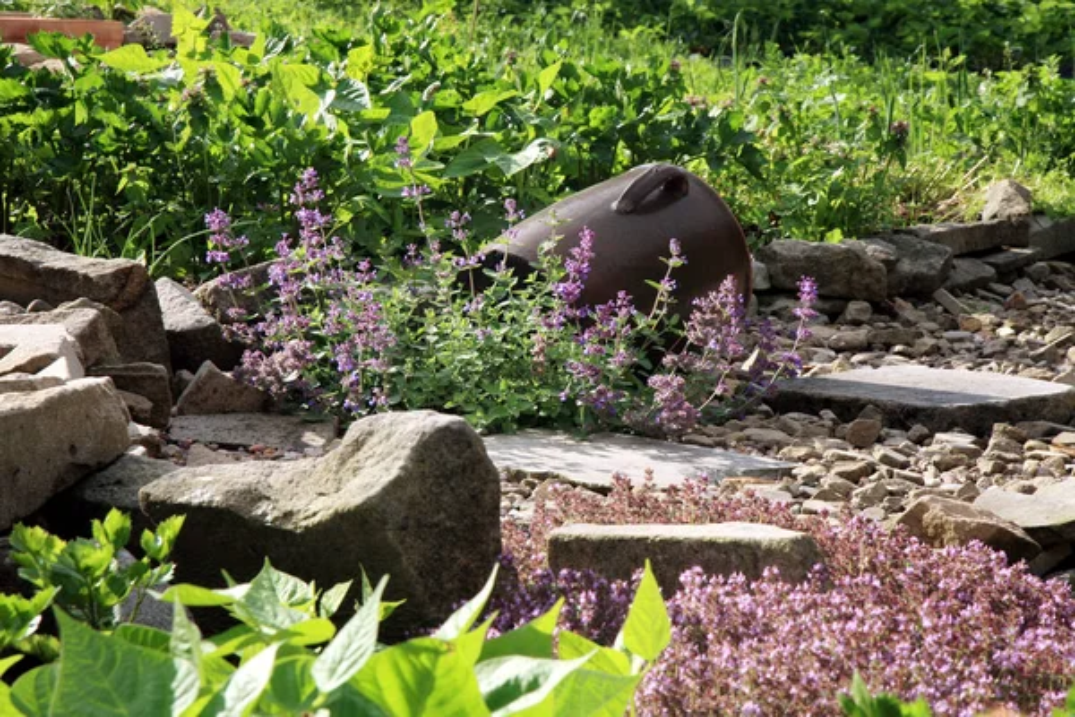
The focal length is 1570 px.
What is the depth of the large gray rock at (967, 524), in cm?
313.7
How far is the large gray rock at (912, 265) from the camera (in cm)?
651.2
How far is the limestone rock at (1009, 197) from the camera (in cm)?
722.7
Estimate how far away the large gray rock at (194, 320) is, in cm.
471.9
